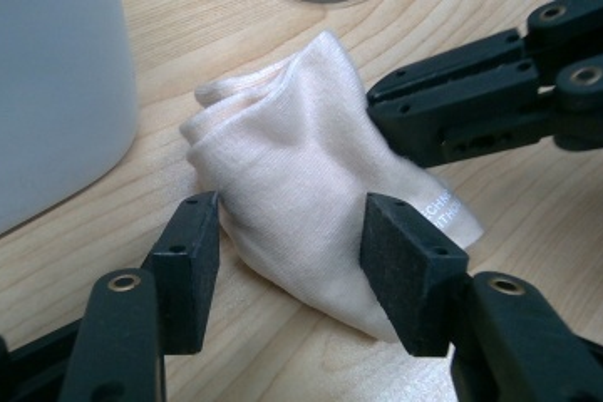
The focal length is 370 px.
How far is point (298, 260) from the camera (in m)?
0.095
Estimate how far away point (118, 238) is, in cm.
11.7
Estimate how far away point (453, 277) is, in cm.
6.4
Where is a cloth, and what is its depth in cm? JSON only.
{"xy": [304, 183], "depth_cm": 9.1}
